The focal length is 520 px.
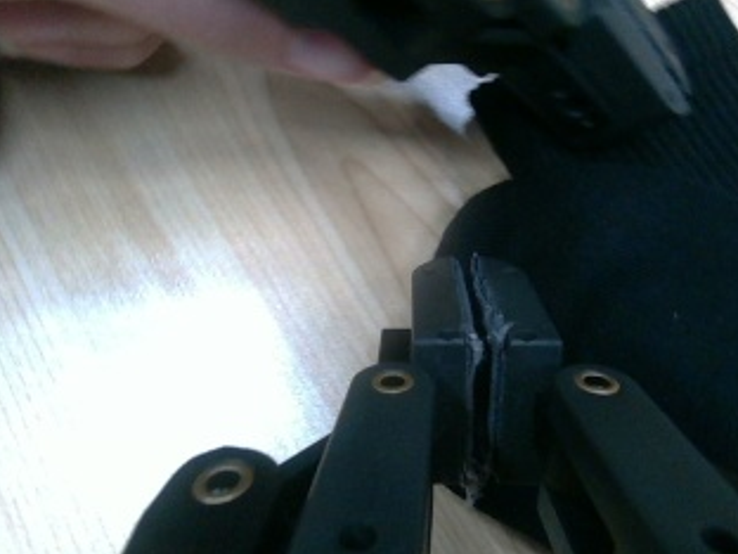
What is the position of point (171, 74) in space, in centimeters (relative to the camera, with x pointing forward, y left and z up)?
(14.3, 5.3, 5.4)

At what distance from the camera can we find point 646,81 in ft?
0.323

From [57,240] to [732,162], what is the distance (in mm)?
163

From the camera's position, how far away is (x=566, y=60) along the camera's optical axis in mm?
97

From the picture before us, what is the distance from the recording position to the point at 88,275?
0.124 metres

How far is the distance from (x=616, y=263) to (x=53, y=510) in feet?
0.420

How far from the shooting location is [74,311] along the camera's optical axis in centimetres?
12.1

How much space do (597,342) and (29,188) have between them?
136 mm

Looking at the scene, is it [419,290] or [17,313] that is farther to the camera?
[17,313]

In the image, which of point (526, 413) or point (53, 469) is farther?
point (53, 469)

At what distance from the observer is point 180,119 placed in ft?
0.450

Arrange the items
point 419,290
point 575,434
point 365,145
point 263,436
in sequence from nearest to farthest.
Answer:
point 575,434, point 419,290, point 263,436, point 365,145

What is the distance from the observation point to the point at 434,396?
6.8 cm

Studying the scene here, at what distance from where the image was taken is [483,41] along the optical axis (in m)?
0.085

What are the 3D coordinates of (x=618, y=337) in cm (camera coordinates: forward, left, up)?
(9.1, -4.6, -1.1)

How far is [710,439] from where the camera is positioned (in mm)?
84
